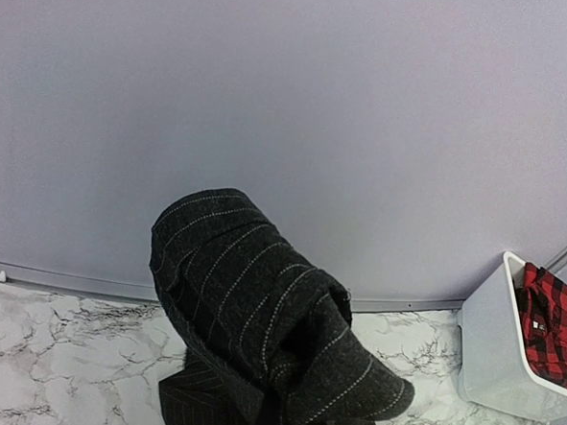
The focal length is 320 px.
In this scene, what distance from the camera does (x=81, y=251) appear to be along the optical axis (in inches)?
14.24

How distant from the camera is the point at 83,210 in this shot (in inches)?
12.29

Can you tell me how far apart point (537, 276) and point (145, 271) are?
69.1 cm

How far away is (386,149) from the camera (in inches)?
12.10

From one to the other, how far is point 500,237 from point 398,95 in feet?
1.215

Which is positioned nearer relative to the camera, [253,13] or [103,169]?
[253,13]

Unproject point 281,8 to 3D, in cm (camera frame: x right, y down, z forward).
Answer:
(-0.2, -14.6, 20.0)

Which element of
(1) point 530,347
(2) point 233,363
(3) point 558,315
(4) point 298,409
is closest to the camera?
(4) point 298,409

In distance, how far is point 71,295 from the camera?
1.217 ft

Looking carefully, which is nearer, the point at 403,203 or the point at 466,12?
the point at 466,12

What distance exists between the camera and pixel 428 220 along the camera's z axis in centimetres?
40.1

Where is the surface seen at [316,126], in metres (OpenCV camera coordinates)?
(0.029, -0.077, 0.280)

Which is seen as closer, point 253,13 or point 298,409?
point 298,409

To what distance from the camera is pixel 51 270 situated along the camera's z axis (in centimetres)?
38.0

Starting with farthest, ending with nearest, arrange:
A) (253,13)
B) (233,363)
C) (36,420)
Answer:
(36,420), (253,13), (233,363)

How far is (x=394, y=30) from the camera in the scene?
0.218 meters

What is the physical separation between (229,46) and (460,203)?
34.2cm

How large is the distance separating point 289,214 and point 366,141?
0.117 m

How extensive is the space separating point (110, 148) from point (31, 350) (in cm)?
28.5

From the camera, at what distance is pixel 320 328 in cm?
8.5

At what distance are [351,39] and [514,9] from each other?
16.2 cm

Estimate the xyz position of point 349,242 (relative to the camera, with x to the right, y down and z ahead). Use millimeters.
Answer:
(86, 38, 411)

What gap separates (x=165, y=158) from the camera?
0.929ft
